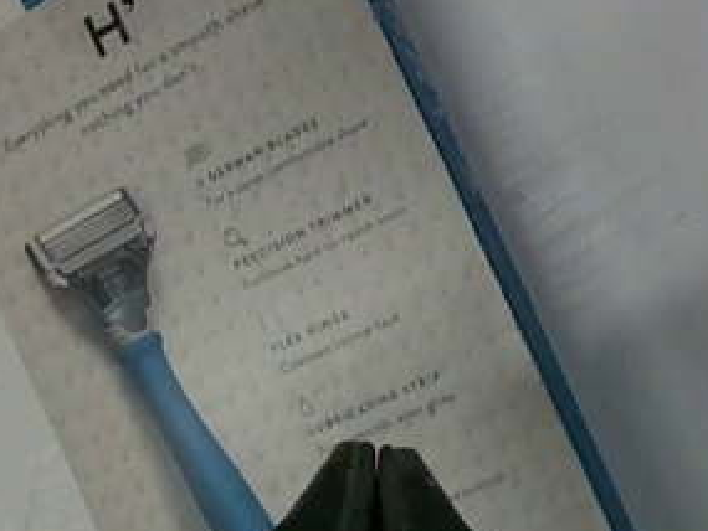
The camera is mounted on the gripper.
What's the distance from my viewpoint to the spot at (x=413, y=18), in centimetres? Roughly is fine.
24

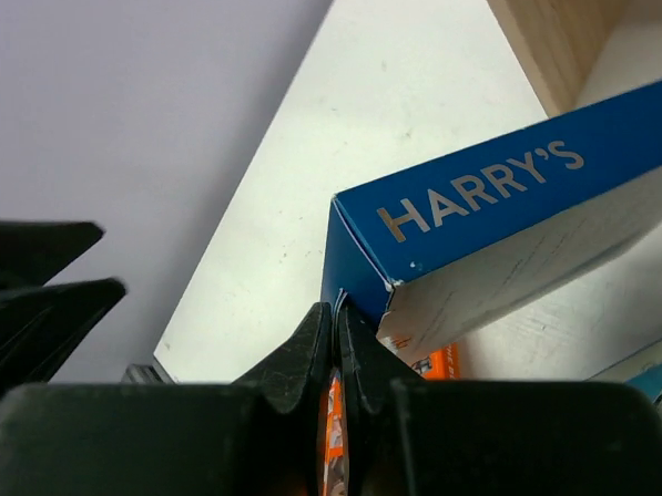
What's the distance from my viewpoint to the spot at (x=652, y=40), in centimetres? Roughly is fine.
34

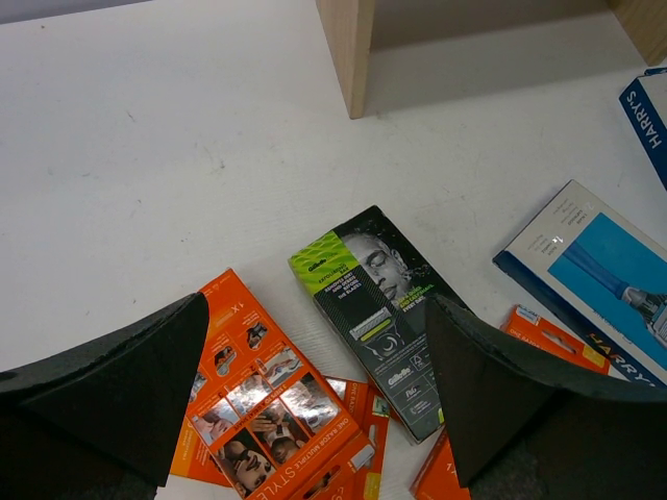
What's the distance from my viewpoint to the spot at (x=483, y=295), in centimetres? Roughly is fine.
40

